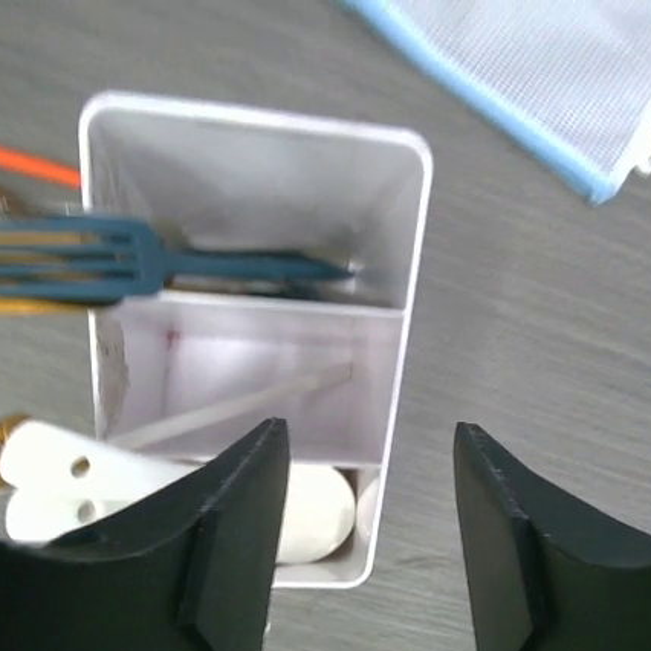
Exercise: find the lateral displacement from the fingertips to the box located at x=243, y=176. In cm, please. Return JSON. Use signs: + is right. -> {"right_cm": -4.2}
What's the depth to the box? In cm, please. Return JSON. -> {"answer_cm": 19.3}
